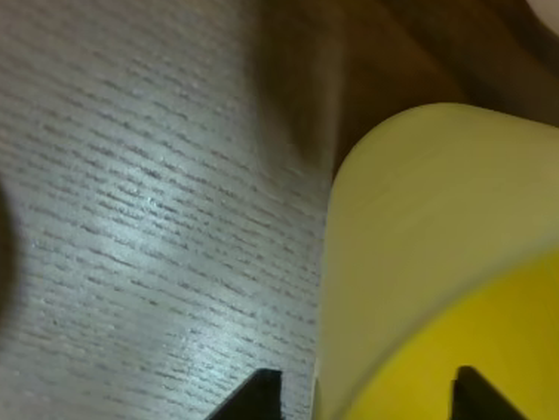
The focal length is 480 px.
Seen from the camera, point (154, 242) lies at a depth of 13.7 centimetres.
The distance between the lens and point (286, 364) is 15.3 centimetres.
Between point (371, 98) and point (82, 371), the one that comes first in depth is point (371, 98).
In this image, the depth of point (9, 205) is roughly 13.3 centimetres.
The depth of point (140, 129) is 12.5 centimetres.
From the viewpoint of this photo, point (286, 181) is 13.0 centimetres away.
